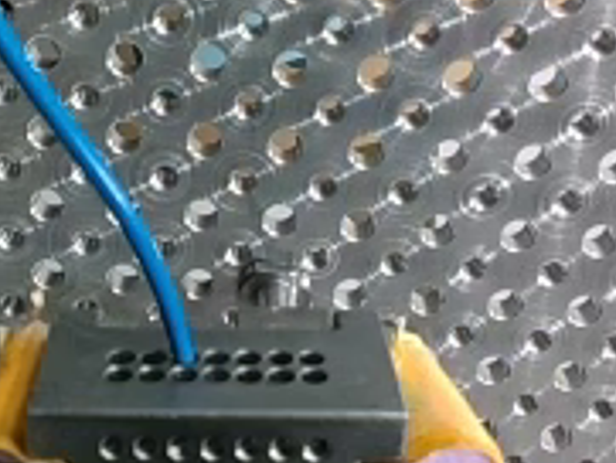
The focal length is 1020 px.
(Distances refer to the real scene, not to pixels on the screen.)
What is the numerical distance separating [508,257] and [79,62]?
0.389 ft

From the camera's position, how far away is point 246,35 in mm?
241

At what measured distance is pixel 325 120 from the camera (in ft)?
0.823

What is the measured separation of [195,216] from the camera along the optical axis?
0.262m

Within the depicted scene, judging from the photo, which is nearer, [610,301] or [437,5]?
[437,5]

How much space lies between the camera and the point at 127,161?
25.4 centimetres

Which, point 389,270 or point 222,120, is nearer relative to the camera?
point 222,120

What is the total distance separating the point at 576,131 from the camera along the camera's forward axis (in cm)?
25.5

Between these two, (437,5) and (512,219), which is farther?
(512,219)

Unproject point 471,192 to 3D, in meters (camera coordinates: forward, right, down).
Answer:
(0.262, 0.040, -0.010)

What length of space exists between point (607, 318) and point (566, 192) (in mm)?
38

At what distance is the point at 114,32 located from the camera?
0.240 m

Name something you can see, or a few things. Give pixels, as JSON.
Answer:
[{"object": "blue cable", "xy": [22, 66]}, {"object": "grey connector", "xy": [216, 400]}]

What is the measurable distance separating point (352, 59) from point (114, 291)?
0.088 m

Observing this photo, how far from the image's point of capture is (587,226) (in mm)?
266

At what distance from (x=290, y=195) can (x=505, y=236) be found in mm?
56

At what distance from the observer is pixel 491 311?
277 millimetres

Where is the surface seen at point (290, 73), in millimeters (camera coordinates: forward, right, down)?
(246, -4, -38)
